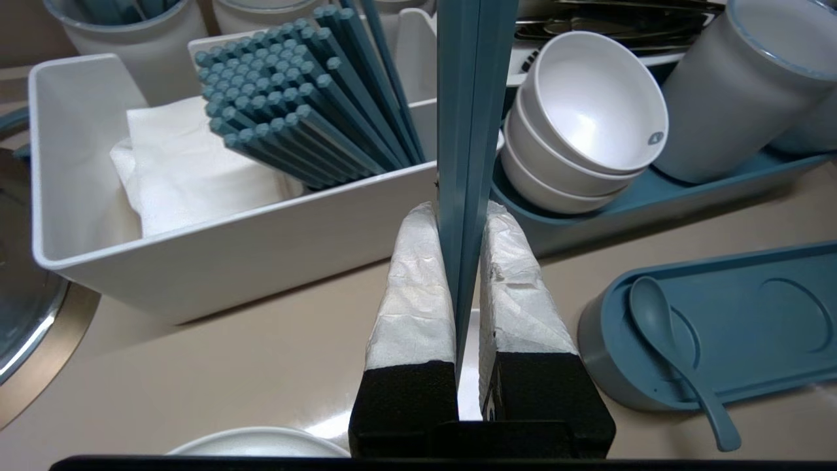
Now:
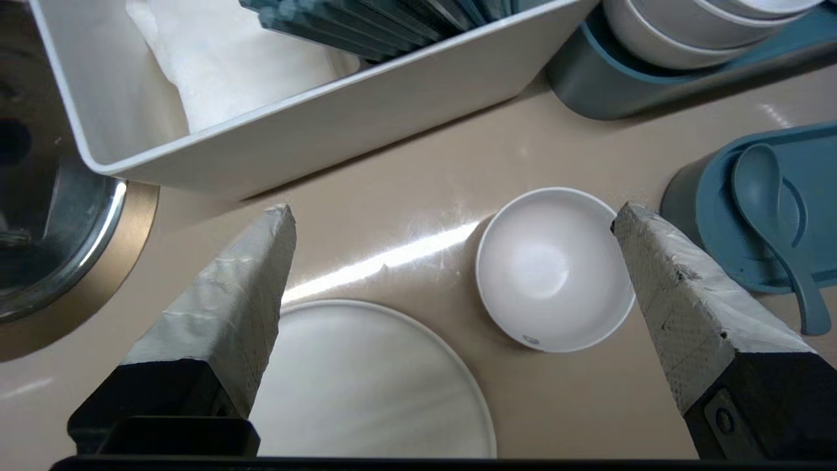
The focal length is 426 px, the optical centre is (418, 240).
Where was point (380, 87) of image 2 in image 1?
[318, 212]
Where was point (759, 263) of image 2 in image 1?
[670, 384]
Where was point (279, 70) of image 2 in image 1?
[234, 201]
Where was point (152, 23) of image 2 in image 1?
[129, 164]
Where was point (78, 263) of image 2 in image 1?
out of view
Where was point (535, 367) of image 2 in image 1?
out of view
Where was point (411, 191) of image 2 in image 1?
[349, 323]
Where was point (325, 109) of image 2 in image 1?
[269, 227]
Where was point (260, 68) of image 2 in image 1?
[217, 198]
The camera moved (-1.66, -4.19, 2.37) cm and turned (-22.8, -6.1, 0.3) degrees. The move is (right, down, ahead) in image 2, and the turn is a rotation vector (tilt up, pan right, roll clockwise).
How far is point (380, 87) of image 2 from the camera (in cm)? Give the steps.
Same point in image 1: (318, 212)
Lens distortion: small
With the camera's turn undone = (318, 212) rotated by (22.8, 6.1, -0.3) degrees = (356, 30)
Shift in y = 30 − 87 = -57 px
Pixels from centre = 30 − 240 = -210 px
Depth = (focal length × move down − pixels from centre × move ahead) ÷ shift = (426 × (-4.19) − (-210) × 2.37) ÷ (-57) = (-1784.94 − (-497.7)) ÷ (-57) = -1287.24 ÷ (-57) = 22.6 cm
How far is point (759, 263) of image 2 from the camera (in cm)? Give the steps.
Same point in image 1: (670, 384)
Lens distortion: small
With the camera's turn undone = (670, 384) rotated by (22.8, 6.1, -0.3) degrees = (720, 211)
Shift in y = 211 − 263 = -52 px
Pixels from centre = 211 − 240 = -29 px
Depth = (focal length × move down − pixels from centre × move ahead) ÷ shift = (426 × (-4.19) − (-29) × 2.37) ÷ (-52) = (-1784.94 − (-68.73)) ÷ (-52) = -1716.21 ÷ (-52) = 33.0 cm
